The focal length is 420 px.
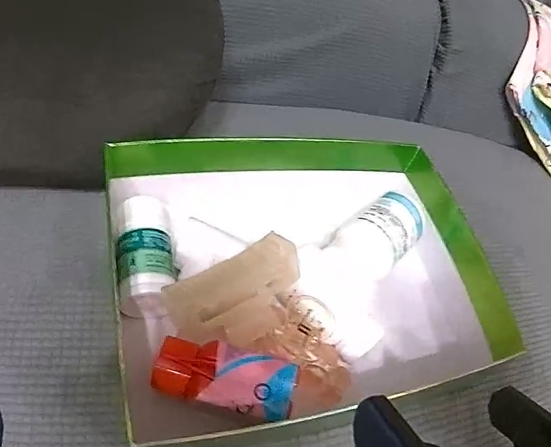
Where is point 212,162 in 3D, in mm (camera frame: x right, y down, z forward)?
(-45, -44, 300)

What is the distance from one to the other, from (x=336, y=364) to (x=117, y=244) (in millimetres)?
160

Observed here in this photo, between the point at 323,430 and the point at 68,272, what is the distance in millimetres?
202

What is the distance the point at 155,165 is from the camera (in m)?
0.286

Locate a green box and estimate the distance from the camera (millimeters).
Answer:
(467, 249), 306 millimeters

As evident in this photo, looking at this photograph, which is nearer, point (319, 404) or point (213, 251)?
point (319, 404)

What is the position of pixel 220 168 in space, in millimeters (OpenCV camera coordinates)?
(-40, -41, 308)

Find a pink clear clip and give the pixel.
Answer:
(312, 352)

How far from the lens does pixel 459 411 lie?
0.917 feet

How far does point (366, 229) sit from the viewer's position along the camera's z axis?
30.0 centimetres

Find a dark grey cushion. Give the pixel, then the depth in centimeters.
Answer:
(9, 57), 25.4 centimeters

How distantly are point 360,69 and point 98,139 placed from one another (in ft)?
1.162

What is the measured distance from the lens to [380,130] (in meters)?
0.496

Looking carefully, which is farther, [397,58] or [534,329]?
[397,58]

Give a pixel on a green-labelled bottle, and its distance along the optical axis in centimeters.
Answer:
[144, 249], 25.0 centimeters

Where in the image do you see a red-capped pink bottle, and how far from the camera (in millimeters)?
[223,376], 203 millimeters

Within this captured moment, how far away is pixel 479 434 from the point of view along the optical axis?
272mm

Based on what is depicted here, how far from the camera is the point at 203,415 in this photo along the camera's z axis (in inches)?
9.02

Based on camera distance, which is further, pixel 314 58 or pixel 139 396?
pixel 314 58

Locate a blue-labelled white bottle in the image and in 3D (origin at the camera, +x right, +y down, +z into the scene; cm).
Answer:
[384, 228], at (8.0, 0.2, 30.1)

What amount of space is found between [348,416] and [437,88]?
487mm

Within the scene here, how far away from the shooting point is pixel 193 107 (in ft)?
0.968

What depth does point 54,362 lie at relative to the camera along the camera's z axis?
0.224 m
